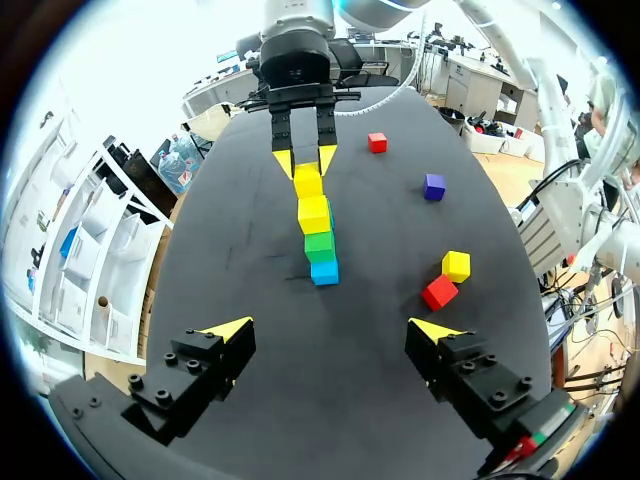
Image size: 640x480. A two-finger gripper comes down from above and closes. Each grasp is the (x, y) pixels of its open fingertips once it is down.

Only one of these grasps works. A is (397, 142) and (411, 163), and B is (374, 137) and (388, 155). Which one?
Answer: B

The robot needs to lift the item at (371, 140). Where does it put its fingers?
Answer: [[364, 148], [389, 145]]

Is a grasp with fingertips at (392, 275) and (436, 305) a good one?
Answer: No

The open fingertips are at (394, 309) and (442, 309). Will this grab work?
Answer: No

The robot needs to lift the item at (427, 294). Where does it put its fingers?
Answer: [[421, 281], [450, 309]]

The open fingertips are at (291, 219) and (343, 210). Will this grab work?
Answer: Yes

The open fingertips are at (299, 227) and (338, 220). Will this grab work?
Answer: Yes

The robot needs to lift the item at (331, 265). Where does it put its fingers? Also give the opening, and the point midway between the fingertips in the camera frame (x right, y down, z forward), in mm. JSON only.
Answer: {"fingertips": [[296, 242], [342, 235]], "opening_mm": 53, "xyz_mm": [-12, -6, 238]}

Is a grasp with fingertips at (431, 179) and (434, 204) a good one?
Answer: Yes

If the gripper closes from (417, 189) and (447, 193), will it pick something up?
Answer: Yes

